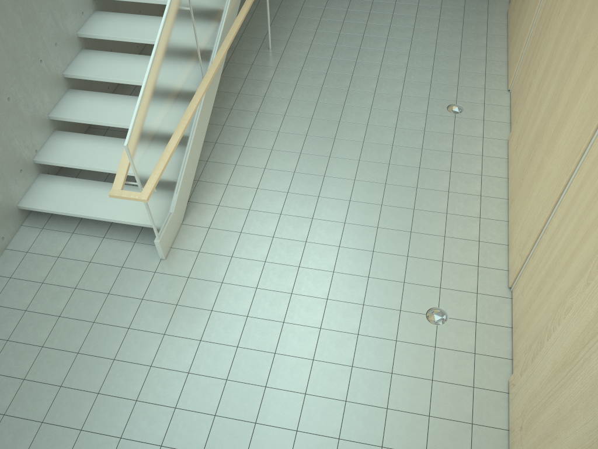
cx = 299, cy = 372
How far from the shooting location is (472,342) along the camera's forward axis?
414 centimetres

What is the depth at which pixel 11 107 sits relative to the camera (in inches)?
179

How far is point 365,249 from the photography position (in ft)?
15.4

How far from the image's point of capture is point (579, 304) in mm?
2867

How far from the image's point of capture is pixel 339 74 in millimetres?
6191

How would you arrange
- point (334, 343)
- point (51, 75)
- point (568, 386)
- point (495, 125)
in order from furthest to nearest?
point (495, 125) > point (51, 75) > point (334, 343) > point (568, 386)

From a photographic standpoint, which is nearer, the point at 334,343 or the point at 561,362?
the point at 561,362

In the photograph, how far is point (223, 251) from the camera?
15.4ft

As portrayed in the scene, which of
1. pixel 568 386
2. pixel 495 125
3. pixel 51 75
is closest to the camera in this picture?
pixel 568 386

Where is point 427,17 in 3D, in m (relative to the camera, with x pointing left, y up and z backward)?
(-1.78, 4.93, -6.88)

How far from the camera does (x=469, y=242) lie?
4711mm

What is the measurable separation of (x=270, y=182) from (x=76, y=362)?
267cm

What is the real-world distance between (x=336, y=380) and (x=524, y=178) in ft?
8.57

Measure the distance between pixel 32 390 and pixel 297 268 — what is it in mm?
2460

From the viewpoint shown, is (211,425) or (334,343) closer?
(211,425)

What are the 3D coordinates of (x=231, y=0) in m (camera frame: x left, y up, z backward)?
(0.70, 3.88, -5.17)

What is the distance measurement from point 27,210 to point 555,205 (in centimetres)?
480

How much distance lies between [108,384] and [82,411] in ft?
0.95

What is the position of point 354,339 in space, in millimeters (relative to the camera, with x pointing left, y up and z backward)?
(-469, 284, -4171)

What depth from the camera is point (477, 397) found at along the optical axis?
3.88 metres

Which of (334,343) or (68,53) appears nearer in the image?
(334,343)

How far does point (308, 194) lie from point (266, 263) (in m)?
1.01

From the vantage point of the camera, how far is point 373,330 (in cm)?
422
